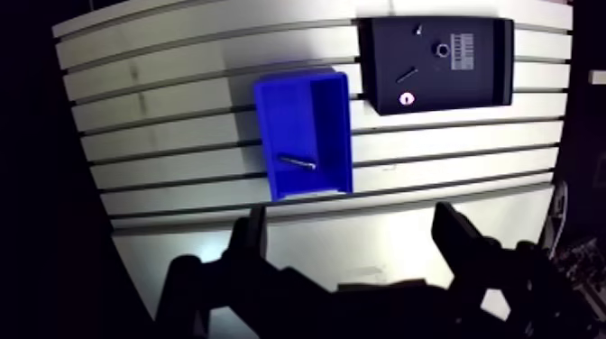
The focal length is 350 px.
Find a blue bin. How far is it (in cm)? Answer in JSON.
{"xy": [302, 117], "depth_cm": 45.4}
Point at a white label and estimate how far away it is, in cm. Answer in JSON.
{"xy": [463, 47], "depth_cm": 40.5}
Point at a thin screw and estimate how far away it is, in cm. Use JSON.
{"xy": [409, 73], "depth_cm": 41.9}
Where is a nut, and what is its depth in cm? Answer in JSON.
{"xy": [441, 50], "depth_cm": 40.7}
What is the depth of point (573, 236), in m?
1.77
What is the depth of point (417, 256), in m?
0.56
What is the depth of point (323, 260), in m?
0.55
